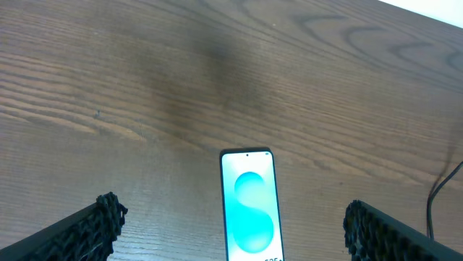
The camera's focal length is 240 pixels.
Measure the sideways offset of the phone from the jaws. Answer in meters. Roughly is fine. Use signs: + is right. 0.02
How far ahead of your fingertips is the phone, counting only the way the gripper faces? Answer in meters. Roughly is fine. 0.17
